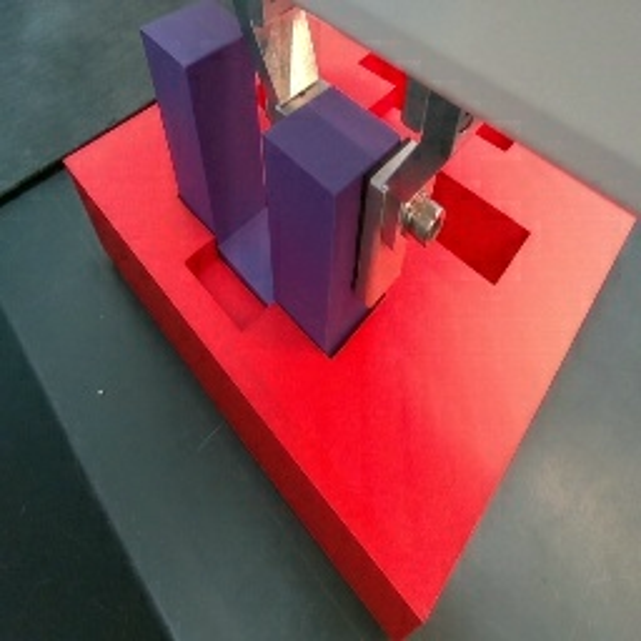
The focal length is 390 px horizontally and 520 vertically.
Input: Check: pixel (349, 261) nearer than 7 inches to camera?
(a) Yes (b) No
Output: a
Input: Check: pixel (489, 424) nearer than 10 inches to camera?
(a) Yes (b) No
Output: a
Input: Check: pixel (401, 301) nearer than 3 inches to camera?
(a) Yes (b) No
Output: b
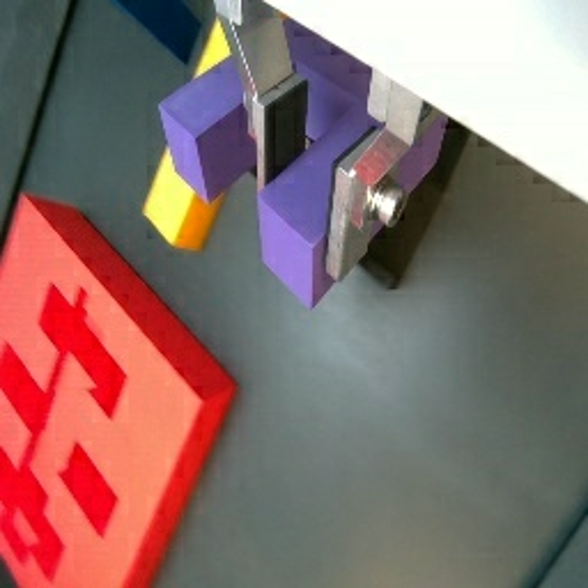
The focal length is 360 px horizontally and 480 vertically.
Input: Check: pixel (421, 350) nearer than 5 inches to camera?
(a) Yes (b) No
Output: b
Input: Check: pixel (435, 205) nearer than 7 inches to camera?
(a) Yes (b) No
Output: b
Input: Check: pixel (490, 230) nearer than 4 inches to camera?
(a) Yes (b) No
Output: b
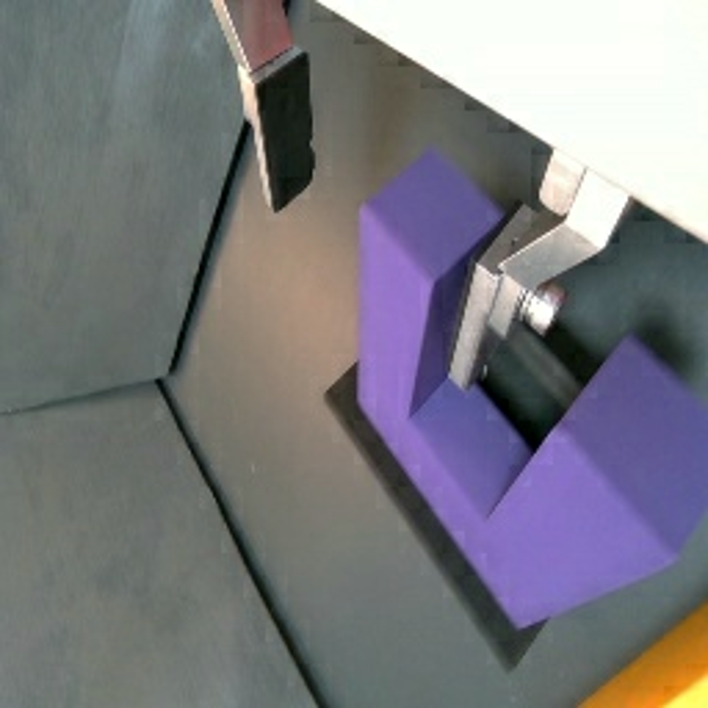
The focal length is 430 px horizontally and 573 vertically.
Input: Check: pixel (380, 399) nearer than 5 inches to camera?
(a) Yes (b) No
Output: b
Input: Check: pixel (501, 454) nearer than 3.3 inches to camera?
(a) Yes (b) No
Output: b
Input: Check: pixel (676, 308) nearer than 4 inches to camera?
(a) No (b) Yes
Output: a
